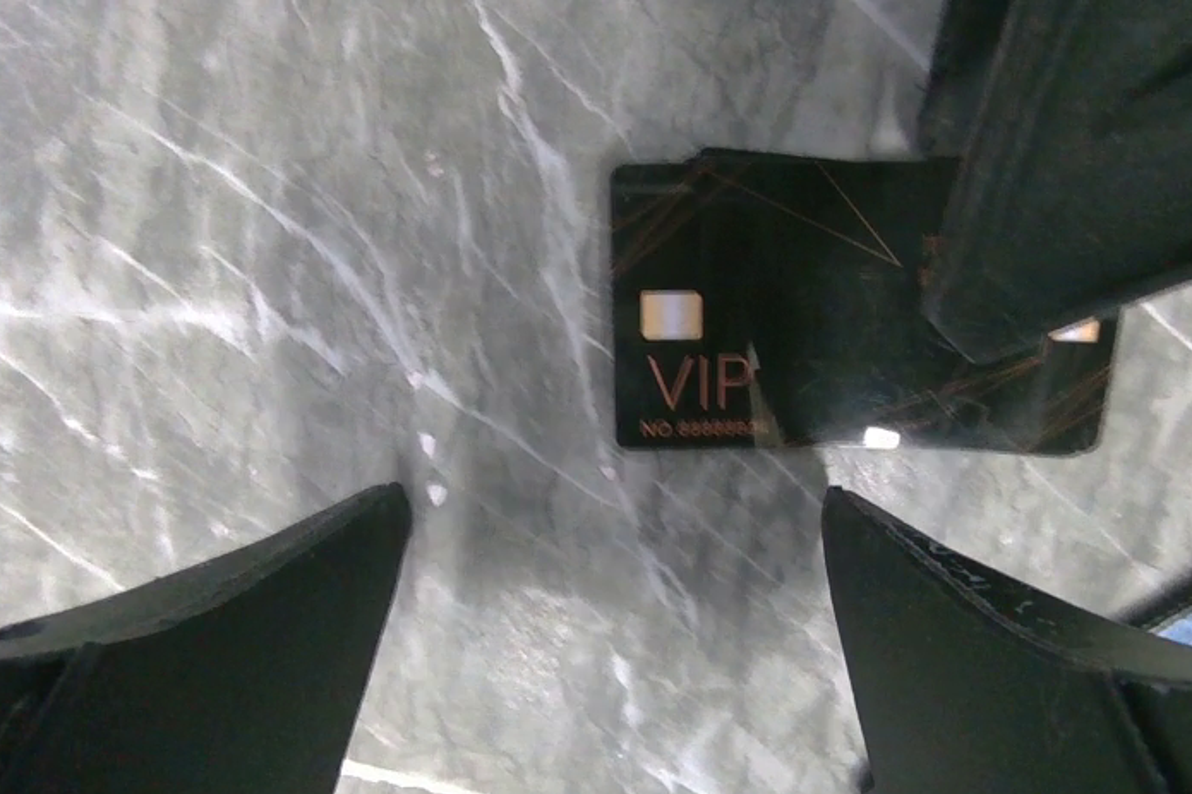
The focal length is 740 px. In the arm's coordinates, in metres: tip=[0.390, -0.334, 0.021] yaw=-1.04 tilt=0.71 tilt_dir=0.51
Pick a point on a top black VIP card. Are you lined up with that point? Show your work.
Top black VIP card: at (781, 350)
Going straight down, the gripper lands at: (611, 496)
Gap right in the picture ≈ 0.033 m
Gap up in the picture ≈ 0.031 m
Picture right, in the arm's axes = (cos(yaw), sin(yaw)) = (cos(-1.04), sin(-1.04)) = (0.506, -0.862)
Picture up, in the arm's axes = (-sin(yaw), cos(yaw)) = (0.862, 0.506)
Move = gap right * picture right + gap up * picture up = 0.033 * (0.506, -0.862) + 0.031 * (0.862, 0.506) = (0.043, -0.013) m
New position = tip + move = (0.390, -0.334) + (0.043, -0.013) = (0.433, -0.347) m
Length of the move = sqrt(0.043^2 + (-0.013)^2) = 0.045 m
Lined up (within 0.02 m)? 0.045 >= 0.02, so no
